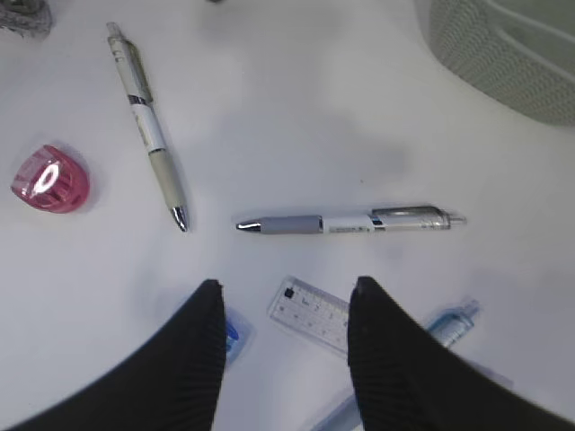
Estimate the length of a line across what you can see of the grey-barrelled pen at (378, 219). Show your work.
Actual size ≈ 15.0 cm
Opposite edges: (235, 226), (461, 216)
Apparent size = √((461 − 235)² + (226 − 216)²) = 226 px
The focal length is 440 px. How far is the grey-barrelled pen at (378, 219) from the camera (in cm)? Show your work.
Depth = focal length × actual size / apparent size = 440 × 15.0 / 226 = 29.2 cm
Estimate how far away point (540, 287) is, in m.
0.29
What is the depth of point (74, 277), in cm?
28.5
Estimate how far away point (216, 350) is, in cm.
10.3
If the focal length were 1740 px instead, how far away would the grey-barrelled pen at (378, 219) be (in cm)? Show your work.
Depth = focal length × actual size / apparent size = 1740 × 15.0 / 226 = 115.5 cm
